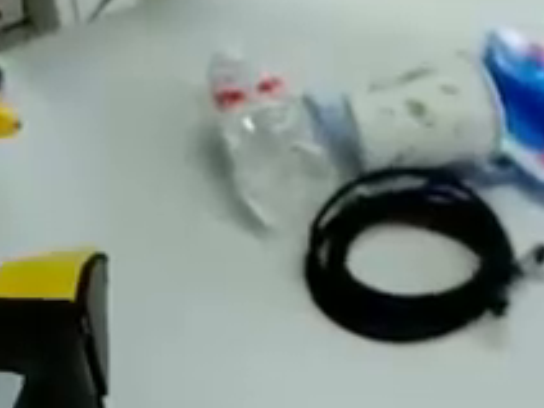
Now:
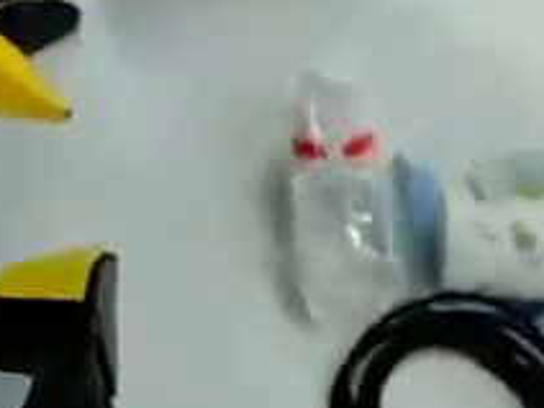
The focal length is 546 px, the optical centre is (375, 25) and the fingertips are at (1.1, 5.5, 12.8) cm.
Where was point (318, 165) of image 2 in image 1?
[239, 108]
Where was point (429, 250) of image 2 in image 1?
[349, 150]
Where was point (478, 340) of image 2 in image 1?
[415, 210]
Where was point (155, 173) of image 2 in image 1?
[103, 165]
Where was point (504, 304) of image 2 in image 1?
[424, 173]
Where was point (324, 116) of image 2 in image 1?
[235, 75]
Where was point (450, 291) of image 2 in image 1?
[373, 170]
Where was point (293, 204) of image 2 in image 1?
[230, 153]
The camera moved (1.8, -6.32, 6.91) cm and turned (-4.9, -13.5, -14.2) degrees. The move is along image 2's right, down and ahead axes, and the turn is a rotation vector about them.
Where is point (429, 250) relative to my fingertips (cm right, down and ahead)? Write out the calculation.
In image 1: (349, 150)
Lens distortion: too large to triangulate
Depth ≈ 27.2 cm
Right of the camera ≈ 2.9 cm
Down from the camera ≈ 12.0 cm
From the fingertips = (right, down, depth) - fingertips = (2.9, 12.0, 27.2) - (1.1, 5.5, 12.8) = (1.8, 6.5, 14.4) cm
Is that point where the fingertips would close? no
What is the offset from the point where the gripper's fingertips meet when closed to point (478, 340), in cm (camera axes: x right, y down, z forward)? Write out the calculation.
In image 1: (415, 210)
Lens distortion: too large to triangulate
Depth ≈ 22.8 cm
Right of the camera ≈ 5.0 cm
Down from the camera ≈ 15.2 cm
From the fingertips = (right, down, depth) - fingertips = (5.0, 15.2, 22.8) - (1.1, 5.5, 12.8) = (3.9, 9.7, 10.0) cm
Is that point where the fingertips would close? no
